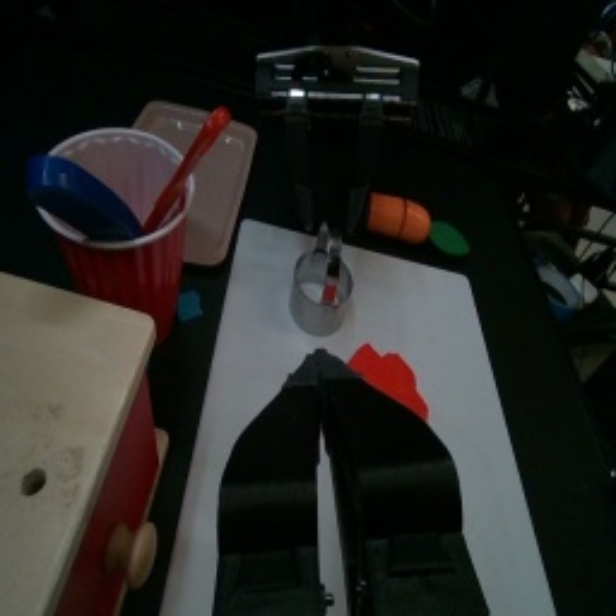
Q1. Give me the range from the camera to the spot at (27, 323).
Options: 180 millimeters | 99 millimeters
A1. 180 millimeters

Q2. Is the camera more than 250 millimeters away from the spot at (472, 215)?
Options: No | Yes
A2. Yes

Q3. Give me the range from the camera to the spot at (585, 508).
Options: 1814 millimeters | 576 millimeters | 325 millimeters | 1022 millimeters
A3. 325 millimeters

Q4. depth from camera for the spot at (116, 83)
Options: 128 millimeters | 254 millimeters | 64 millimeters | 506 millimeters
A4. 506 millimeters

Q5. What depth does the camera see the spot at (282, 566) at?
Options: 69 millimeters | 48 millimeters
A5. 69 millimeters

